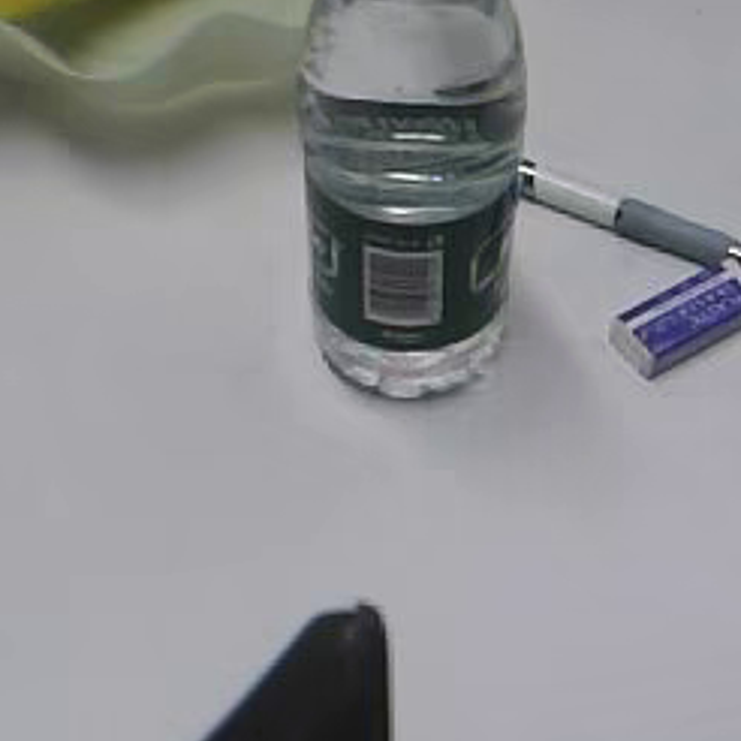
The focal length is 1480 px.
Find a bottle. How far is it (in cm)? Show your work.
Location: (414, 55)
Edges: (299, 99), (522, 99)
Apparent size = 522 - 299 = 223 px
Actual size ~ 5.5 cm
Depth = focal length * actual size / apparent size = 1480 * 5.5 / 223 = 36.5 cm
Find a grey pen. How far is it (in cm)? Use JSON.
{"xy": [634, 221], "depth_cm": 48.5}
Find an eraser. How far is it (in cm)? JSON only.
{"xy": [703, 311], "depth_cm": 45.9}
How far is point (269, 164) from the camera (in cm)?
49.8
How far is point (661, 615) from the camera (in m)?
0.399
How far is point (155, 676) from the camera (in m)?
0.377
